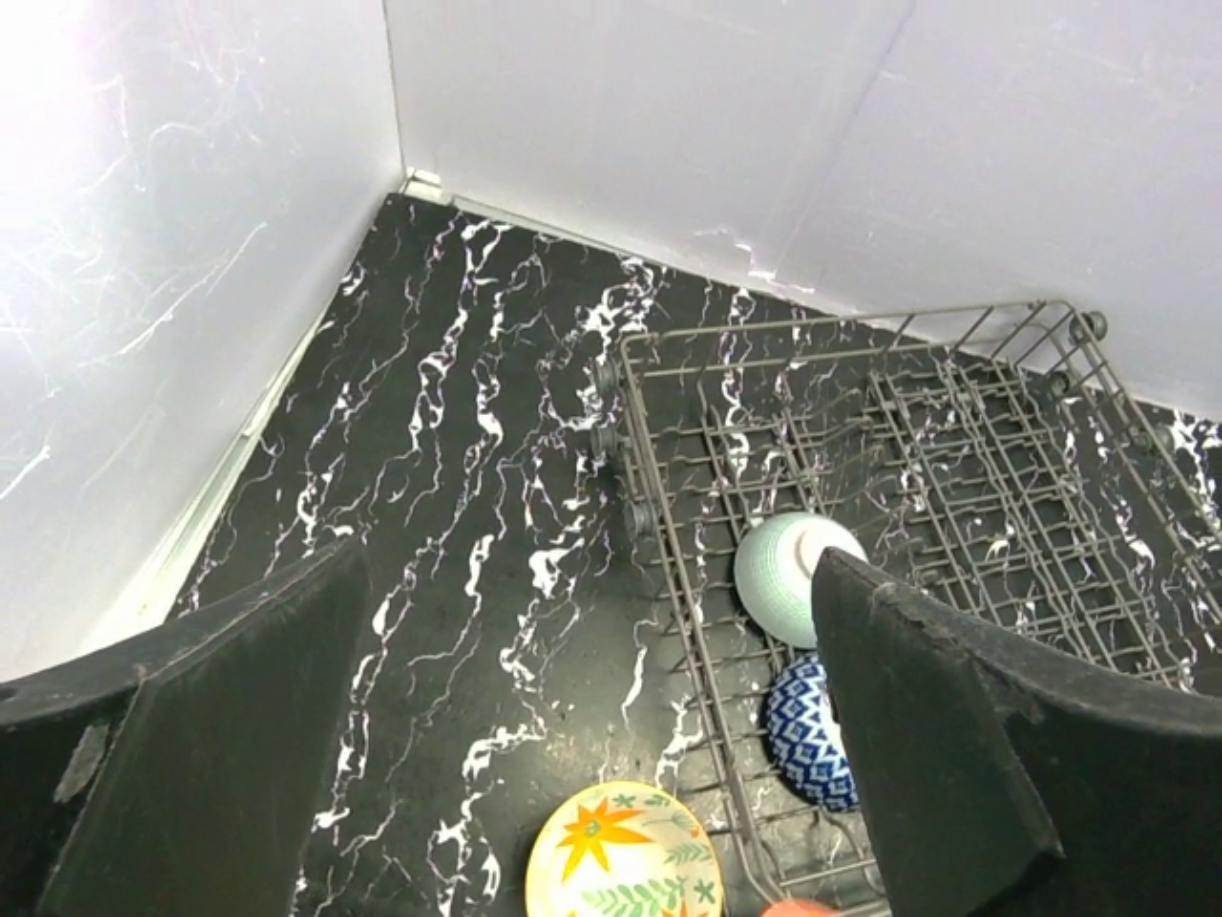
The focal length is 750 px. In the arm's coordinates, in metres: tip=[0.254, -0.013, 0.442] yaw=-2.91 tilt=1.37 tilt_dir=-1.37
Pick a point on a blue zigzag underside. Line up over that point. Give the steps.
Blue zigzag underside: at (818, 726)
Spot straight below the gripper: (500, 781)
Error right in the picture ≈ 0.217 m
Error up in the picture ≈ 0.036 m
Picture right, in the arm's axes = (cos(yaw), sin(yaw)) = (cos(-2.91), sin(-2.91)) = (-0.973, -0.230)
Picture up, in the arm's axes = (-sin(yaw), cos(yaw)) = (0.230, -0.973)
Move = error right · picture right + error up · picture up = 0.217 · (-0.973, -0.230) + 0.036 · (0.230, -0.973) = (-0.203, -0.085) m
New position = tip + move = (0.254, -0.013) + (-0.203, -0.085) = (0.051, -0.098) m
Distance to move = √((-0.203)² + (-0.085)²) = 0.220 m
Lined up already (within 0.02 m)? 0.220 ≥ 0.02, so no
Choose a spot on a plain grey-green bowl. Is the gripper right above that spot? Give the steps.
Plain grey-green bowl: at (787, 574)
Spot straight below the gripper: (500, 781)
Error right in the picture ≈ 0.203 m
Error up in the picture ≈ 0.144 m
Picture right, in the arm's axes = (cos(yaw), sin(yaw)) = (cos(-2.91), sin(-2.91)) = (-0.973, -0.230)
Picture up, in the arm's axes = (-sin(yaw), cos(yaw)) = (0.230, -0.973)
Move = error right · picture right + error up · picture up = 0.203 · (-0.973, -0.230) + 0.144 · (0.230, -0.973) = (-0.164, -0.187) m
New position = tip + move = (0.254, -0.013) + (-0.164, -0.187) = (0.090, -0.200) m
Distance to move = √((-0.164)² + (-0.187)²) = 0.249 m
Lined up (within 0.02 m)? 0.249 ≥ 0.02, so no
